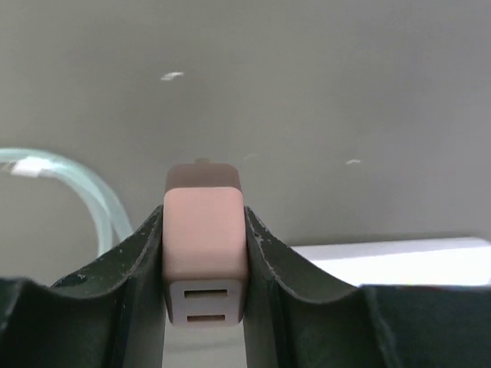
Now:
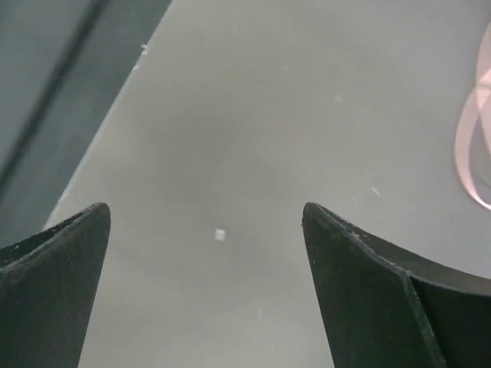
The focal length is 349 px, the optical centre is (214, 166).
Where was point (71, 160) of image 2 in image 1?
out of view
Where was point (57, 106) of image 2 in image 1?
out of view
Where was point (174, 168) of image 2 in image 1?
[82, 9]
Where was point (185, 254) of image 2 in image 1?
[139, 115]
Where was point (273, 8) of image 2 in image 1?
out of view
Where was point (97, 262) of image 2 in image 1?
on the gripper
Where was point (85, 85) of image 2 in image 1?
out of view
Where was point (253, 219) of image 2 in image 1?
[202, 51]
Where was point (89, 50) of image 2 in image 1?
out of view
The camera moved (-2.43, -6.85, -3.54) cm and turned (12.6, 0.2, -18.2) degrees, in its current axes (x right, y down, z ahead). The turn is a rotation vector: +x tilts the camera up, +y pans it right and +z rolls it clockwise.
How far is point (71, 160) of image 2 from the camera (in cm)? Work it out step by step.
Match in image 1: out of view, so can't triangulate
Estimated depth: about 24.0 cm
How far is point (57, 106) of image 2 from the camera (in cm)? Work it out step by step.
Match in image 1: out of view, so can't triangulate
Estimated depth: about 23.0 cm
